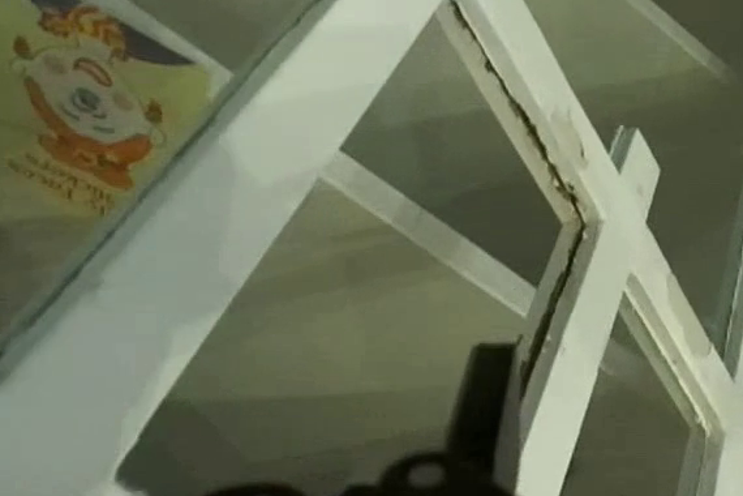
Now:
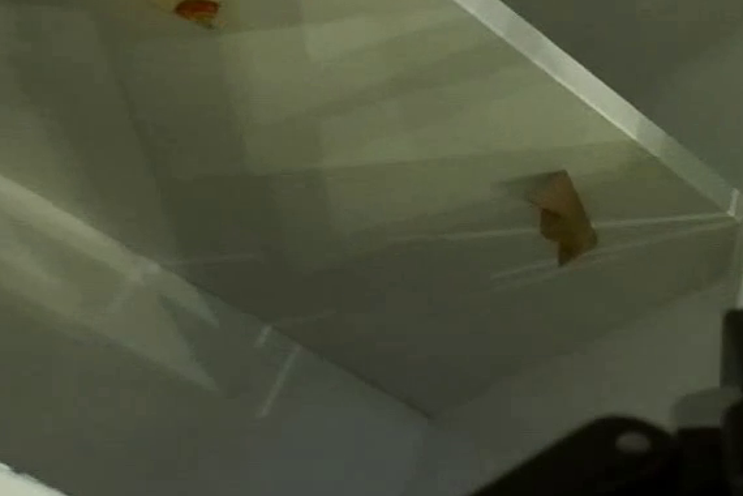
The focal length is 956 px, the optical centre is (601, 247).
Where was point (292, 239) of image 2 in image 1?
[258, 457]
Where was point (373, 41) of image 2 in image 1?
[333, 275]
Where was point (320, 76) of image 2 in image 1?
[280, 306]
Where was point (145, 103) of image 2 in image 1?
hidden
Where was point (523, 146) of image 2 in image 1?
hidden
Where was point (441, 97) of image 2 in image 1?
[404, 329]
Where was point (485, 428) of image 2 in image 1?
out of view
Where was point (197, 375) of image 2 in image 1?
out of view
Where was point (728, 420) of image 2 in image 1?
on the gripper
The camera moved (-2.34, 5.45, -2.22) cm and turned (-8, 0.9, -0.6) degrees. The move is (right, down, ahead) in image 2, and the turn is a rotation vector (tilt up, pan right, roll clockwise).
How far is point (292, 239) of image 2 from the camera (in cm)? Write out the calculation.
Same point in image 1: (258, 457)
Lens distortion: small
Without the rotation = (258, 457) rotated by (8, -0.9, 0.6) degrees = (247, 318)
Disparity in y = 318 - 239 = 79 px
Pixels from centre = 318 - 247 = 71 px
Depth = (focal length * move down - pixels from centre * move ahead) / disparity = (956 * 5.45 - 71 * (-2.22)) / 79 = (5210.2 - (-157.62)) / 79 = 5367.82 / 79 = 67.9 cm
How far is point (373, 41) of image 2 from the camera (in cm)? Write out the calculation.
Same point in image 1: (333, 275)
Lens distortion: small
Without the rotation = (333, 275) rotated by (8, -0.9, 0.6) degrees = (315, 138)
Disparity in y = 138 - 41 = 97 px
Pixels from centre = 138 - 247 = -109 px
Depth = (focal length * move down - pixels from centre * move ahead) / disparity = (956 * 5.45 - (-109) * (-2.22)) / 97 = (5210.2 - 241.98) / 97 = 4968.22 / 97 = 51.2 cm
